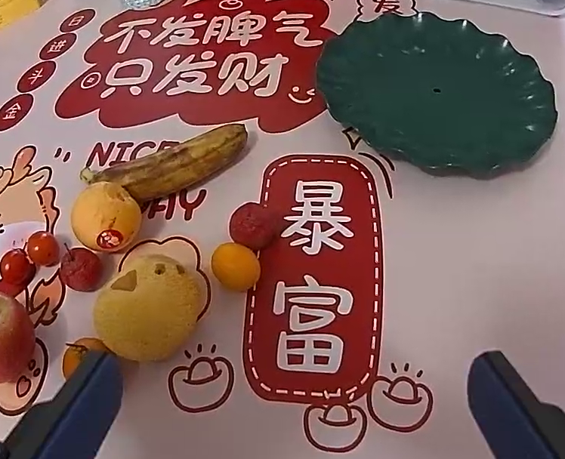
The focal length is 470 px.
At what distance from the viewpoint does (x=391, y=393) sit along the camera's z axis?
28.0cm

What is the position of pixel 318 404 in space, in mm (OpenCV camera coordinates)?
(22, 112, 280)

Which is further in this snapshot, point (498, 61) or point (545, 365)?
point (498, 61)

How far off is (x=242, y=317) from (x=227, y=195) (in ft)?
0.359

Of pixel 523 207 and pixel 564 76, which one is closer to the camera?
pixel 523 207

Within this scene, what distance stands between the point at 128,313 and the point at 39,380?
0.110 m

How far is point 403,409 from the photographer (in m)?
0.273

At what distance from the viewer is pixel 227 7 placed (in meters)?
0.558

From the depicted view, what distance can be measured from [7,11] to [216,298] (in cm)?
65.1

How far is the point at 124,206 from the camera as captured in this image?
33.0cm

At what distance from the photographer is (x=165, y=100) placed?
1.496 ft

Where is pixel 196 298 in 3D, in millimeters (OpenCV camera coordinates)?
(-55, 44, 291)

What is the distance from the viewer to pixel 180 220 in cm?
36.8

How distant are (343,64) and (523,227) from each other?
0.766ft

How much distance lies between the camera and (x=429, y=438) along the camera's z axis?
0.855 ft

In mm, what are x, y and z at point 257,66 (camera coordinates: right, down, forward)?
(-28, -176, 477)

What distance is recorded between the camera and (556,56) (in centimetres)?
47.0

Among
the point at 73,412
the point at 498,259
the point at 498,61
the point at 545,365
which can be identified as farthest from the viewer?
the point at 498,61

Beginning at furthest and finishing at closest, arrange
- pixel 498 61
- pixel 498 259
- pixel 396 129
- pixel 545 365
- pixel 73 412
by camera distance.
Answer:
pixel 498 61 > pixel 396 129 > pixel 498 259 > pixel 545 365 > pixel 73 412

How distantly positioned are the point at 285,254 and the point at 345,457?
6.02 inches

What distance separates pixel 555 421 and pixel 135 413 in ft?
0.885

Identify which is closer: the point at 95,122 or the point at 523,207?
the point at 523,207

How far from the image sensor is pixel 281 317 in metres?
0.316
